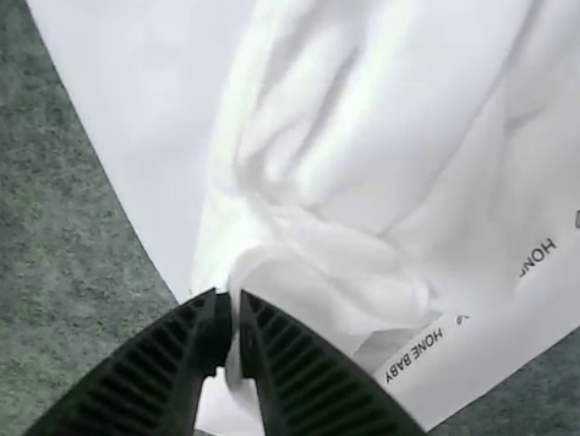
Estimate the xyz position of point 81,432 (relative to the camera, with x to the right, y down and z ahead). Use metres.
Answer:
(-0.033, 0.034, 0.086)

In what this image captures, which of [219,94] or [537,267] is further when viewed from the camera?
[537,267]

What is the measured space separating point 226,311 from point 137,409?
1.73 inches

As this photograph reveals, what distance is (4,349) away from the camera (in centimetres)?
21.3

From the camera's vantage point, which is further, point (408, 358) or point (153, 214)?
point (408, 358)

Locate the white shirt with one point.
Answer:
(368, 130)

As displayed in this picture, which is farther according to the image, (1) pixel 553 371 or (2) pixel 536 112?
(1) pixel 553 371

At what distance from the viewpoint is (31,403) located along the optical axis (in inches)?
8.99

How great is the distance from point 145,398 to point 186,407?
0.01m

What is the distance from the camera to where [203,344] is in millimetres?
117

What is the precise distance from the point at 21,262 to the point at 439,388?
15.4 centimetres

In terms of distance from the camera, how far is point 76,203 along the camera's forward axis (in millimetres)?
175

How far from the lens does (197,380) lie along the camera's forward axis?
0.11 meters

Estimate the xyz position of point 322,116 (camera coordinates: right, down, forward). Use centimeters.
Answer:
(0.8, -2.5, 13.7)

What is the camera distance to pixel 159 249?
174mm

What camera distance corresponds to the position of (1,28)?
0.15 meters

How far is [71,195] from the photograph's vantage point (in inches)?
6.82

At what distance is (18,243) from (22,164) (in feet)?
0.10
